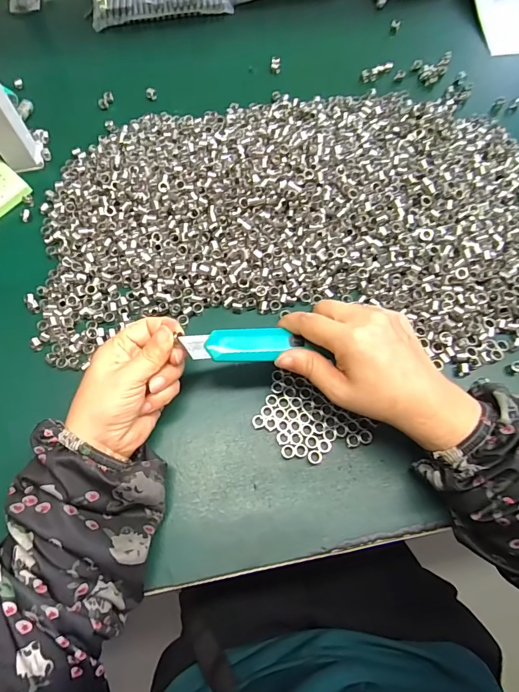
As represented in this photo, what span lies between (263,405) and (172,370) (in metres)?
0.08

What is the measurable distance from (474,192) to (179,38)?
0.43 metres

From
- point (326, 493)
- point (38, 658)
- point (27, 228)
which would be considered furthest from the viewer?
point (27, 228)

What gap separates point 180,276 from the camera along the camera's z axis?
1.236 ft

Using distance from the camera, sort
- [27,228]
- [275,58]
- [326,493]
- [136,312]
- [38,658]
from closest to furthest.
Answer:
[38,658]
[326,493]
[136,312]
[27,228]
[275,58]

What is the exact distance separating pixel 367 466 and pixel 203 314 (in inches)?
7.60

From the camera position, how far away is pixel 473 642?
1.479 ft

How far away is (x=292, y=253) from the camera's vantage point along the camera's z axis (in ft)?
1.26

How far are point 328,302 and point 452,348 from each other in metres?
0.13

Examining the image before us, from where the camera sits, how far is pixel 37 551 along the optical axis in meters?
0.24

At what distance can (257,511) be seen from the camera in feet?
1.02

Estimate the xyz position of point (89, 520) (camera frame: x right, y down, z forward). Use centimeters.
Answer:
(-11.3, 11.6, 26.4)

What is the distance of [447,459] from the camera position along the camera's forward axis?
27.2 cm

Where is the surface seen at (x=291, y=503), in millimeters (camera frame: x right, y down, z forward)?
(24, 122, 314)

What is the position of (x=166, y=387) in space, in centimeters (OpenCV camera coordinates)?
(-7.0, 3.1, 29.8)

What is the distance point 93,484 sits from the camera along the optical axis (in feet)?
0.84

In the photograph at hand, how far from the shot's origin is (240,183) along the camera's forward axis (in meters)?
0.39

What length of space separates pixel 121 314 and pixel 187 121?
0.805ft

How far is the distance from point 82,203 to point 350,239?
27.1 cm

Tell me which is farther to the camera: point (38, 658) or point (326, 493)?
point (326, 493)

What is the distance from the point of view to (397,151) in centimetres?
43.8

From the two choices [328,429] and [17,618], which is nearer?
[17,618]

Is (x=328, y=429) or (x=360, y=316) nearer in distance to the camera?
(x=360, y=316)
